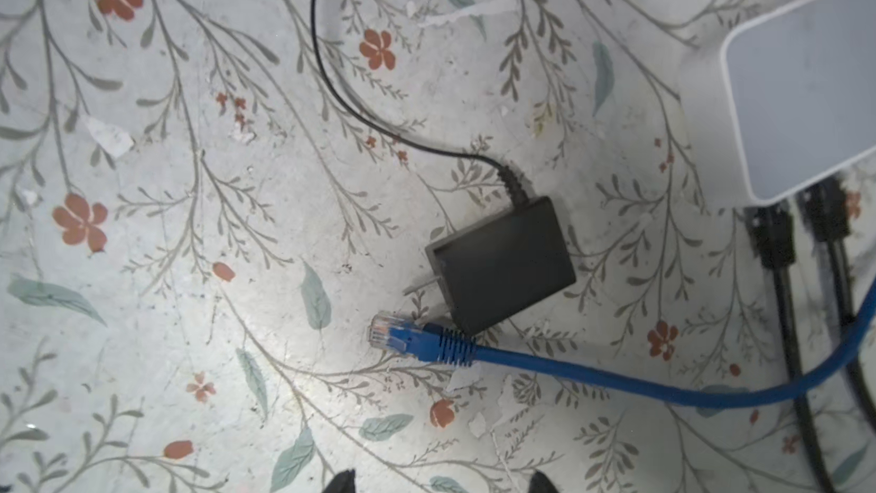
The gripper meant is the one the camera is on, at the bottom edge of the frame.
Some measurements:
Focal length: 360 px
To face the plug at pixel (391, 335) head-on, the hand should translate 19 millimeters left and 7 millimeters up.
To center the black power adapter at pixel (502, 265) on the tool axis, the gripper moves 24 millimeters right and 35 millimeters up.
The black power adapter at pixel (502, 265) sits 74 millimeters from the gripper's fingertips.
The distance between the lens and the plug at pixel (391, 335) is 144 millimeters.
